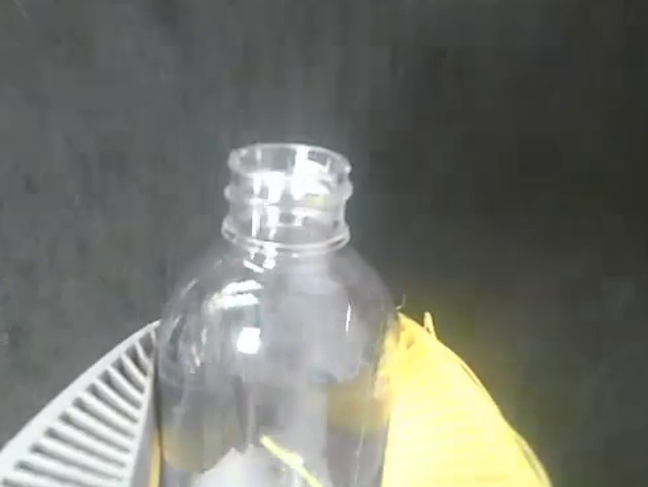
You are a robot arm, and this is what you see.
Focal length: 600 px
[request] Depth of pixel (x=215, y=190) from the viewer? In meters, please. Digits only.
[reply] 0.175
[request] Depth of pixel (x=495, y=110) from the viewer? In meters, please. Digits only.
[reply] 0.167
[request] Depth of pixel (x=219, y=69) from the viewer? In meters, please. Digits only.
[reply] 0.168
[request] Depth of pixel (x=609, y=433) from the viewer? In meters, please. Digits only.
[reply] 0.182
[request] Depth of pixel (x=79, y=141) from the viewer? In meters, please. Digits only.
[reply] 0.175
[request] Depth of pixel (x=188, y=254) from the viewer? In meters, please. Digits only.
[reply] 0.179
